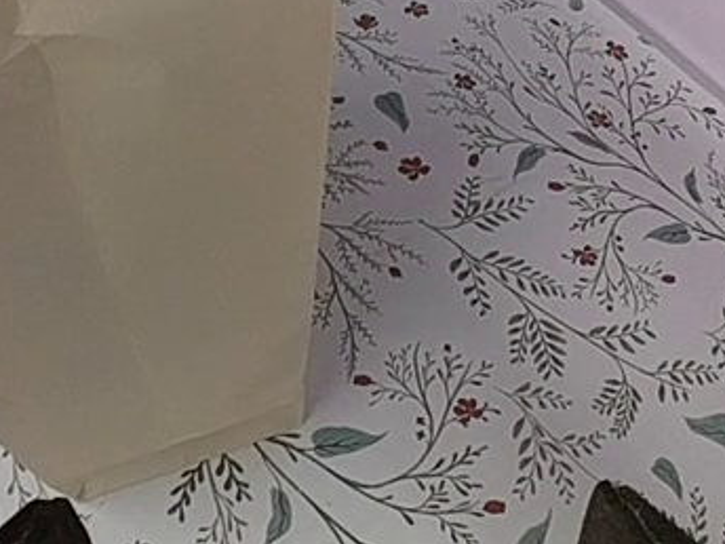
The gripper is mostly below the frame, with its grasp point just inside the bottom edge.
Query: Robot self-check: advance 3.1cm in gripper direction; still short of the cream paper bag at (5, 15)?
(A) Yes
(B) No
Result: A
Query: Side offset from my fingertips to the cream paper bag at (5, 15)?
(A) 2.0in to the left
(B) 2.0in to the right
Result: A
